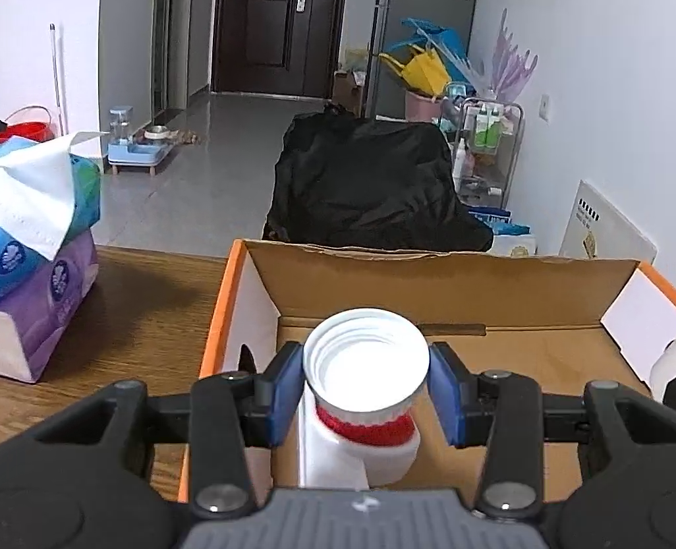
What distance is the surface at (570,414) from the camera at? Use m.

Looks like 0.095 m.

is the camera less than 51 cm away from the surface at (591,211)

No.

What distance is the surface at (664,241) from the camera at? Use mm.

Estimated at 884 mm.

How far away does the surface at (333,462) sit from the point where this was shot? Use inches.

I'd estimate 7.2 in.

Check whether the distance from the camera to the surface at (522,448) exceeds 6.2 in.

No.

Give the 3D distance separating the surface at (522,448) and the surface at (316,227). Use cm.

That's roughly 120.7 cm.

